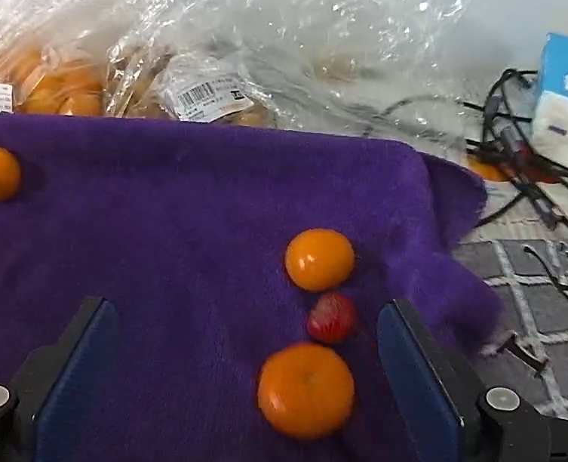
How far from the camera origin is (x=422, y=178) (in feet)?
0.82

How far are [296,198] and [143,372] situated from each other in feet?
0.43

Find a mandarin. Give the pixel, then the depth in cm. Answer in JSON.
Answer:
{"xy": [305, 391], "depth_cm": 17.5}

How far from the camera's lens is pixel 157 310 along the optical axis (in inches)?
8.83

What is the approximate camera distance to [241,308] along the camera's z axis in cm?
22.7

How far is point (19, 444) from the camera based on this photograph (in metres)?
0.06

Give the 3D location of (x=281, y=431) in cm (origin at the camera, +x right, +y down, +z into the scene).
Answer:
(0.0, 8.3, 18.0)

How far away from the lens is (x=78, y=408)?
0.08 m

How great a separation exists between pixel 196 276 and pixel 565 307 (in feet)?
0.69

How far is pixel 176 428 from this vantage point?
186 millimetres

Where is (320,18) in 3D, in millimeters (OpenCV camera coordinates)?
(28, -152, 311)

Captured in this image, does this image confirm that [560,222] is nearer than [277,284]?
No

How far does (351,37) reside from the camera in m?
0.32

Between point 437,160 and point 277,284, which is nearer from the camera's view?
point 277,284

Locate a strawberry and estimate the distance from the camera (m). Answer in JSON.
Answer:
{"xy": [330, 318], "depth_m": 0.207}

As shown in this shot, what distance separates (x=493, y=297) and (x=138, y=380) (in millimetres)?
165

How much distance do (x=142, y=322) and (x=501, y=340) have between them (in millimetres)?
182

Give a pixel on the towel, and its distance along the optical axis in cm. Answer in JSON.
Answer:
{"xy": [162, 215], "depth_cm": 26.5}

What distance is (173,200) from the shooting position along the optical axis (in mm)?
272
